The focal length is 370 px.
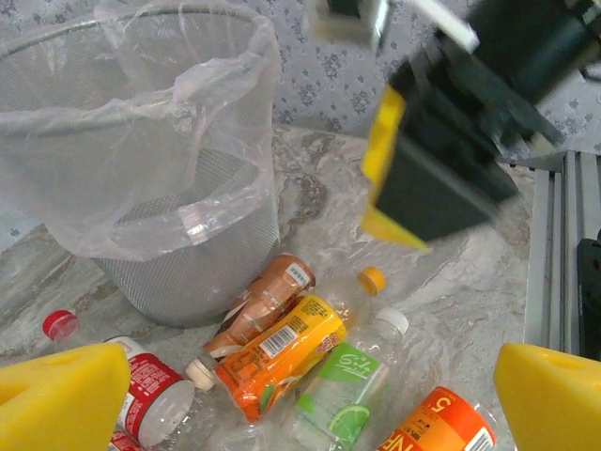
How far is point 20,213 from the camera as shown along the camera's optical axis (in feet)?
1.846

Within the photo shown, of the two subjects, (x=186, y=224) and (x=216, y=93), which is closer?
(x=216, y=93)

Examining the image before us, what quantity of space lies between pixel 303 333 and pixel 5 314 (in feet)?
1.320

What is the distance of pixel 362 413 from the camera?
0.306 m

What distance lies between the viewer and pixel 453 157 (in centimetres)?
15.9

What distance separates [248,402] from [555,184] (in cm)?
56.2

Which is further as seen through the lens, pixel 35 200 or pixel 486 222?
pixel 35 200

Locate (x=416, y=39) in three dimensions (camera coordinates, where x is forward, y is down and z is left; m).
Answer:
(0.605, -0.308, -0.184)

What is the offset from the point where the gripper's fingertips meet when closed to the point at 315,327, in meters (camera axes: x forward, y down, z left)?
(0.263, 0.063, -0.009)

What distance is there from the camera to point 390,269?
470 mm

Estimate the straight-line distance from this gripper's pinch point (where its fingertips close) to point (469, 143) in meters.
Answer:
0.117

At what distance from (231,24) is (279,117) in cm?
45.2

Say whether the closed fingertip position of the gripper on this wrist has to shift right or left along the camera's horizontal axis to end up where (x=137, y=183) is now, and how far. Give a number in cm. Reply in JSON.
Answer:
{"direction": "left", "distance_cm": 11.3}

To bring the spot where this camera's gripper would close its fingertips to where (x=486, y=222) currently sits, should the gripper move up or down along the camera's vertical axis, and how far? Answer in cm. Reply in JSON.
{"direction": "up", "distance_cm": 3.7}

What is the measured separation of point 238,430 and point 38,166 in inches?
11.07

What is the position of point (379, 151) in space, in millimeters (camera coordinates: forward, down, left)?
(248, -50, -50)

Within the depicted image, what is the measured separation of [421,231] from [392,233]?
14 mm

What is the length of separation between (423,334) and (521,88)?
11.93 inches

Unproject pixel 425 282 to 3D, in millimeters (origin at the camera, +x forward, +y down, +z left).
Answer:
(451, 69, -148)

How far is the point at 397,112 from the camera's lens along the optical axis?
0.744 ft

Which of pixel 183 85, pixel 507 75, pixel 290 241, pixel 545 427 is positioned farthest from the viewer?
pixel 290 241

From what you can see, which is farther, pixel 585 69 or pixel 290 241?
pixel 290 241

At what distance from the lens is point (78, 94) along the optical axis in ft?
1.283

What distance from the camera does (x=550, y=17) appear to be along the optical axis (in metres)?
0.148

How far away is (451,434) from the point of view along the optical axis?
277 millimetres

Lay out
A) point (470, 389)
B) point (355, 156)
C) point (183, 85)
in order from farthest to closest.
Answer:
1. point (355, 156)
2. point (470, 389)
3. point (183, 85)

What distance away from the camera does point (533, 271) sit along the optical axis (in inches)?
17.95
